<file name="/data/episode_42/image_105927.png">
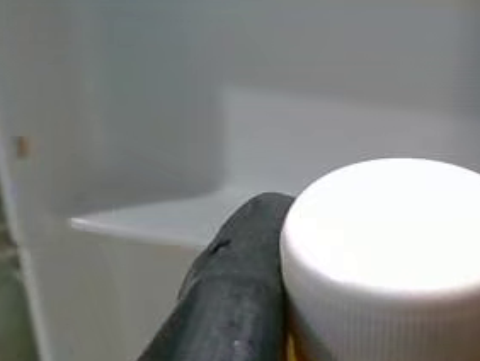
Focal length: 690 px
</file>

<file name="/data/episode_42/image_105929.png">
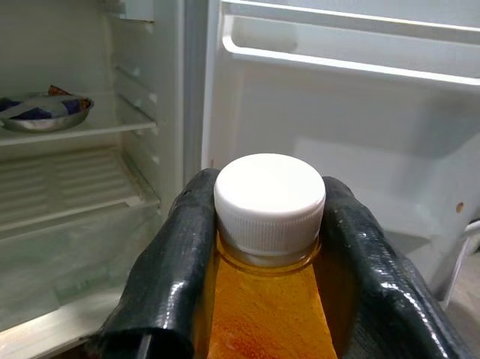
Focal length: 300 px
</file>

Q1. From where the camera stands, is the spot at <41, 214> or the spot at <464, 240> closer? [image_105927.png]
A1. the spot at <464, 240>

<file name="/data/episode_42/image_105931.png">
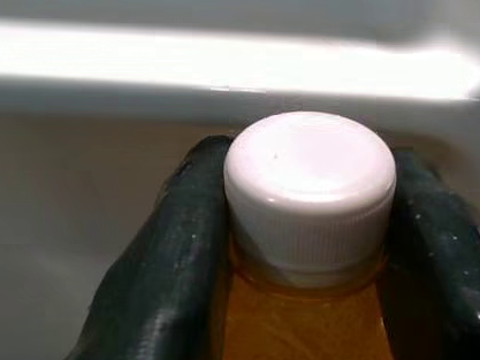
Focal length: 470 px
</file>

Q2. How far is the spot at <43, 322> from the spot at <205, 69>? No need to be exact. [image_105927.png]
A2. 0.22 metres

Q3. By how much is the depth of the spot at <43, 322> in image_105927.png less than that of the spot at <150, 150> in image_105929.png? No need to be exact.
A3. 0.12 metres

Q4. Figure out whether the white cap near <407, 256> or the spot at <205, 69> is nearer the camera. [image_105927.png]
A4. the white cap near <407, 256>

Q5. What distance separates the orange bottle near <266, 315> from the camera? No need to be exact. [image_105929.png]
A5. 0.08 metres

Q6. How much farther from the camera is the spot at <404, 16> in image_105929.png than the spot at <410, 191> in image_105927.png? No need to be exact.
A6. 0.25 metres

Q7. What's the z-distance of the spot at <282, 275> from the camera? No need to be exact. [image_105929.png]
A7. 0.07 metres

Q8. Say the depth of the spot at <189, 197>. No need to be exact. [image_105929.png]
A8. 0.08 metres

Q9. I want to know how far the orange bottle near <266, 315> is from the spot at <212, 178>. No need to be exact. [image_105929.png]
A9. 0.04 metres

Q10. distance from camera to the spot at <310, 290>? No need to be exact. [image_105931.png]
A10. 0.07 metres

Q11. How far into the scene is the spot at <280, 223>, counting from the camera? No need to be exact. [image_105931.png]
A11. 0.07 metres

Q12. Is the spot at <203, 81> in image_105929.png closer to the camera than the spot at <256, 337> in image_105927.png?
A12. no

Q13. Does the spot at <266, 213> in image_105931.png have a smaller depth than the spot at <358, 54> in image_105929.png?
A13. yes

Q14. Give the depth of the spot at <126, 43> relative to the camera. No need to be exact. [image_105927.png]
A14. 0.47 metres

